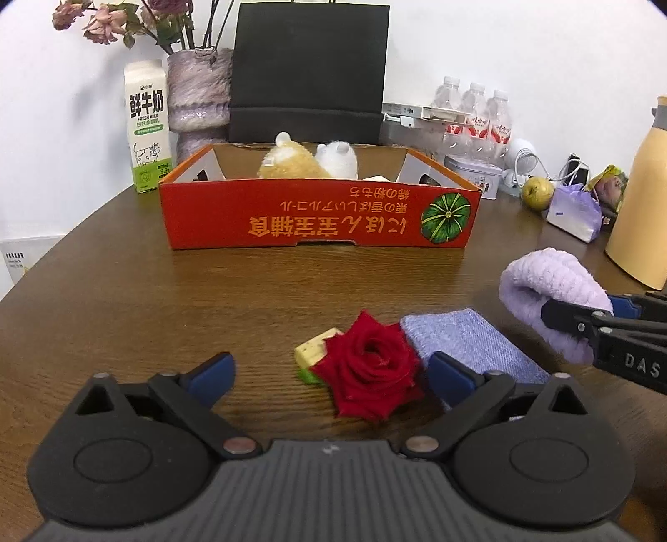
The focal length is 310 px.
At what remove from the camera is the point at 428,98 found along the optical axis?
550 millimetres

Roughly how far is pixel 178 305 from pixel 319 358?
0.407 feet

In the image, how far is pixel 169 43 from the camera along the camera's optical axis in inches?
14.10

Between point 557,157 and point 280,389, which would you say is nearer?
point 280,389

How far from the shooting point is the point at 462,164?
1.635ft

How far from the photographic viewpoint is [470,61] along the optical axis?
0.496 meters

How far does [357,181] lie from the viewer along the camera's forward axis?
0.274m

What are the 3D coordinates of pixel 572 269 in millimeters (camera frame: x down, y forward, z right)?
(-7, 170, 168)

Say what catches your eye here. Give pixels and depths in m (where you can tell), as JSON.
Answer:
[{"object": "red rose", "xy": [371, 371], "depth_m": 0.140}, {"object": "red cardboard box", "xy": [317, 221], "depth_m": 0.293}, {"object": "milk carton", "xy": [148, 125], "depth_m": 0.402}, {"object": "flat purple cloth", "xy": [463, 342], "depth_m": 0.175}, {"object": "small yellow-green block", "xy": [313, 350], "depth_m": 0.178}, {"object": "yellow flask", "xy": [642, 200]}]

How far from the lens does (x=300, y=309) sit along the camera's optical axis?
0.753 ft

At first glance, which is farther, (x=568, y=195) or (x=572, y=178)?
(x=572, y=178)

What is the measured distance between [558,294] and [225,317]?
9.13 inches

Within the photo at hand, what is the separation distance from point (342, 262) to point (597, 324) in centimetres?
21.8

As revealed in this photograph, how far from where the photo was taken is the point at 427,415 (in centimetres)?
15.8

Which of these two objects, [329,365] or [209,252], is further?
[209,252]

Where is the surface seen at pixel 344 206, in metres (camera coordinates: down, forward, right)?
(-0.068, 0.287, 0.012)

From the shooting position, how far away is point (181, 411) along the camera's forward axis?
0.070 m

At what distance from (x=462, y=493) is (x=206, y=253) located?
29.1cm
